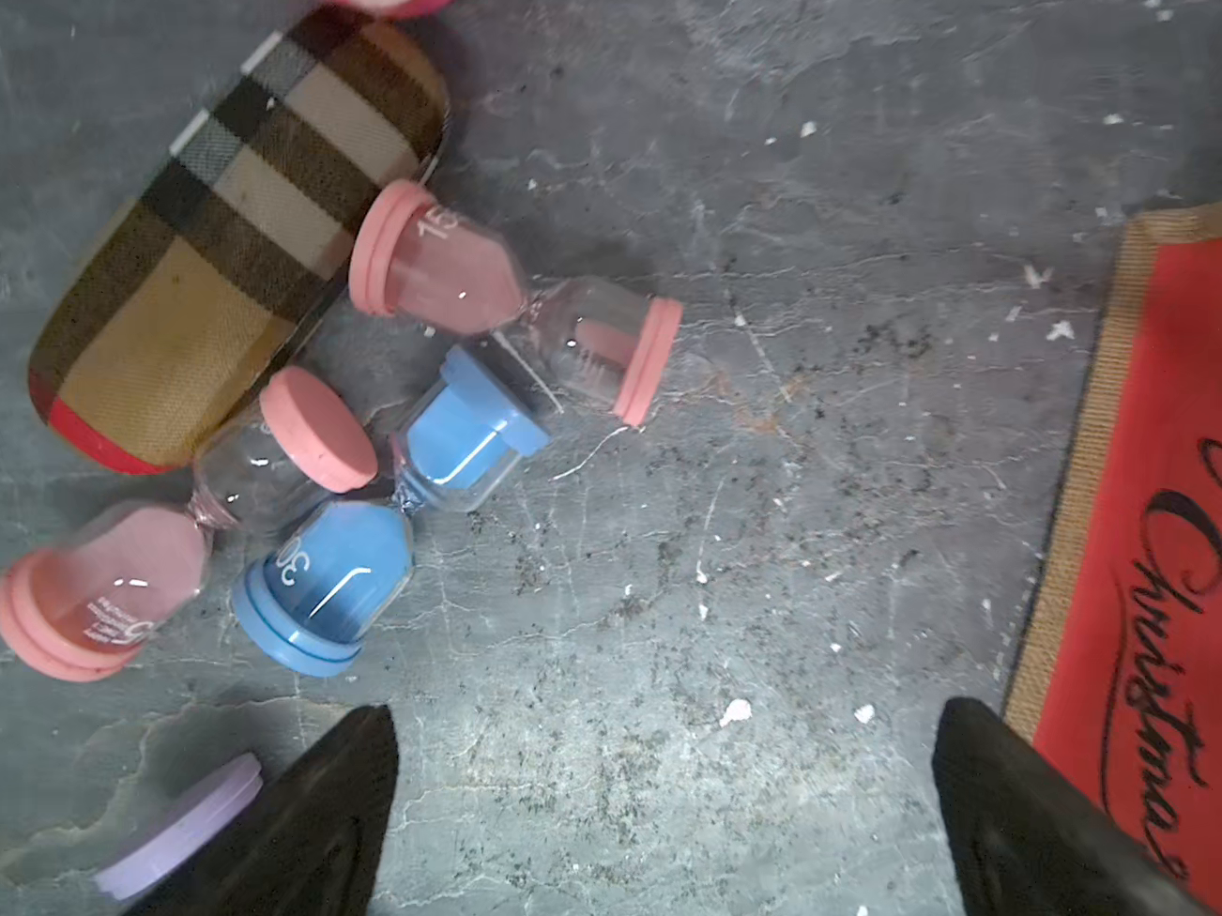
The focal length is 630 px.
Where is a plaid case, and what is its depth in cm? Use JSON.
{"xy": [235, 243], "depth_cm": 19.4}
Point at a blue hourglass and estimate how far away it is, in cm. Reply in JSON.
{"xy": [343, 575], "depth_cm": 20.1}
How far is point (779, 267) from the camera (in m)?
0.253
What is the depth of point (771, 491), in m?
0.250
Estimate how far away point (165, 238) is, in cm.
19.5
